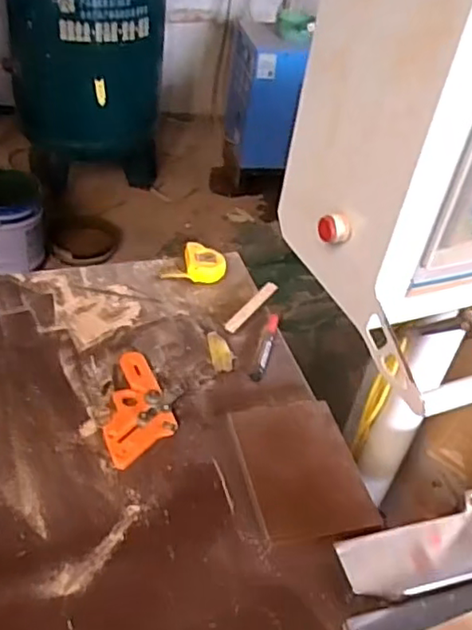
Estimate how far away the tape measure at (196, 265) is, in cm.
104.9
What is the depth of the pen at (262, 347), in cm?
92.8
